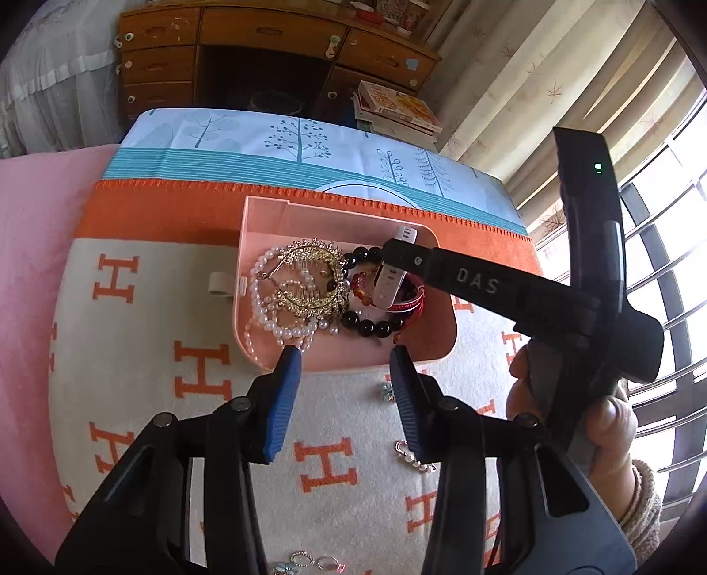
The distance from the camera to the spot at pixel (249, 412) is 7.2 centimetres.
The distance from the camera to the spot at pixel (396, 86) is 82.5 centimetres.
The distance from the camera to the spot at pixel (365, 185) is 32.1 centimetres.
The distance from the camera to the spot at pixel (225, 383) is 18.1 centimetres.
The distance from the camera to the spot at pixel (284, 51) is 67.3 centimetres.
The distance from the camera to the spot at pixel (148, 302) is 18.1 centimetres.
